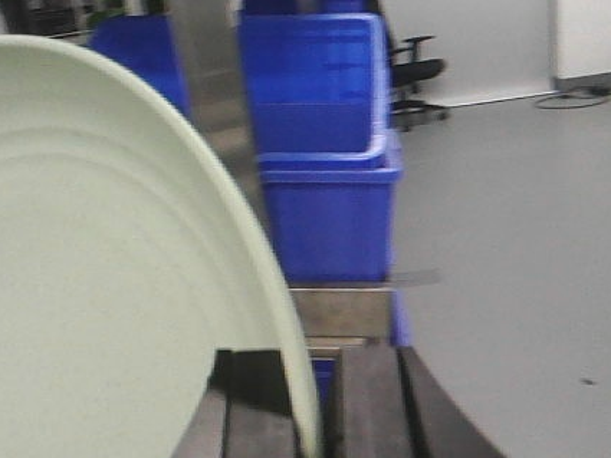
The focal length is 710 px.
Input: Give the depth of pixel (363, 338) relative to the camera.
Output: The camera is 88.4 cm from pixel (363, 338).
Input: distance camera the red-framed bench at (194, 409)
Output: I can't see the red-framed bench here.
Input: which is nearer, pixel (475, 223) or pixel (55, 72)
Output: Should be pixel (55, 72).
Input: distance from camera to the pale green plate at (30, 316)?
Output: The camera is 17.3 cm from the pale green plate at (30, 316).
